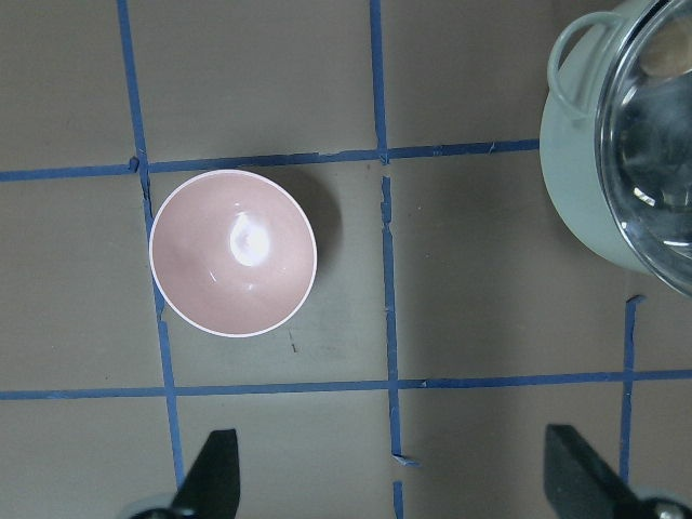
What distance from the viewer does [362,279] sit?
20.01 inches

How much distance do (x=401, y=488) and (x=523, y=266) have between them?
0.275m

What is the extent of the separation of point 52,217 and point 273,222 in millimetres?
232

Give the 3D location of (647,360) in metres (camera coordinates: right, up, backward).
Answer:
(0.301, -0.104, -0.507)

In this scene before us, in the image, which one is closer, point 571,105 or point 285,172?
point 571,105

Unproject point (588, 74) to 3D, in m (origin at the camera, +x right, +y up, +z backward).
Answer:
(0.171, 0.133, -0.358)

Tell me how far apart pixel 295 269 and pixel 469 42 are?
269 mm

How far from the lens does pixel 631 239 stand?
36.0cm

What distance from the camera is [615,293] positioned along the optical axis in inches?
19.54

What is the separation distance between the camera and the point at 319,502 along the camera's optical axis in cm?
55.7

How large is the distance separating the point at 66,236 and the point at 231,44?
0.850 ft

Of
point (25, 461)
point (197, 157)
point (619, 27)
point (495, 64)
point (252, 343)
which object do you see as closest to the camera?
point (619, 27)

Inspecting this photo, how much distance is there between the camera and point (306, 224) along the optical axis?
1.424ft

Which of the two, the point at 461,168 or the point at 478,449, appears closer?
the point at 461,168

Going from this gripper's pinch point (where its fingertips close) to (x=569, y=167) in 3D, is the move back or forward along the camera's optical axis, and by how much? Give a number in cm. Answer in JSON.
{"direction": "forward", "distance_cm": 24.6}

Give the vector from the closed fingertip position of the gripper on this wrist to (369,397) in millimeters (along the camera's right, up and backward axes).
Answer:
(8, -89, -370)

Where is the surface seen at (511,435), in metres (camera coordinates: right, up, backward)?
(0.171, -0.187, -0.530)

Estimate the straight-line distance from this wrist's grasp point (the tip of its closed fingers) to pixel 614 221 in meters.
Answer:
0.282

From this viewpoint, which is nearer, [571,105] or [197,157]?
[571,105]

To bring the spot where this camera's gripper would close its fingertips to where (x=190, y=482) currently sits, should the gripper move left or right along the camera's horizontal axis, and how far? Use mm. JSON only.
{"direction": "left", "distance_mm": 49}

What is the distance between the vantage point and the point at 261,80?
47.9 cm

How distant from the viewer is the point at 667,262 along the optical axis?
0.369 m

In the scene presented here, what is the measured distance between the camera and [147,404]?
0.547 metres

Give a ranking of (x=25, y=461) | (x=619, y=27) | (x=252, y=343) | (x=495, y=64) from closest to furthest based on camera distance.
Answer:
1. (x=619, y=27)
2. (x=495, y=64)
3. (x=252, y=343)
4. (x=25, y=461)

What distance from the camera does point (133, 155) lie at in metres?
0.498

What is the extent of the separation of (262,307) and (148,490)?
27.0cm

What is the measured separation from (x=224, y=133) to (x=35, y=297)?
0.272 metres
